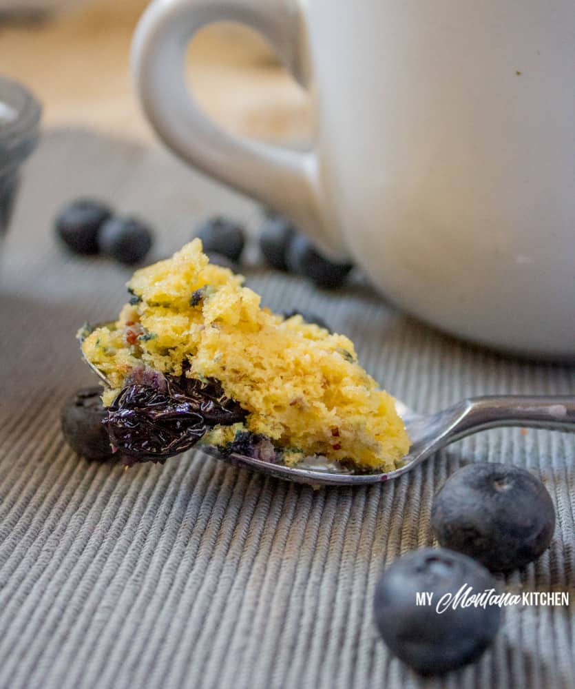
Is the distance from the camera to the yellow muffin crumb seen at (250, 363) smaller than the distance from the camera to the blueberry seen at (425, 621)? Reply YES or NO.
NO
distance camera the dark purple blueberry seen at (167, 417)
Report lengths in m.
0.170 metres
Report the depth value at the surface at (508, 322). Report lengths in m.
0.201 metres
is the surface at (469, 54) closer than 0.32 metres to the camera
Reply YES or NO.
YES
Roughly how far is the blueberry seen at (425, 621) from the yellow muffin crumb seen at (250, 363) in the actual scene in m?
0.044 metres
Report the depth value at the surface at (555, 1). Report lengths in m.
0.173 metres
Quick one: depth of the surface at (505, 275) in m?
0.195 metres
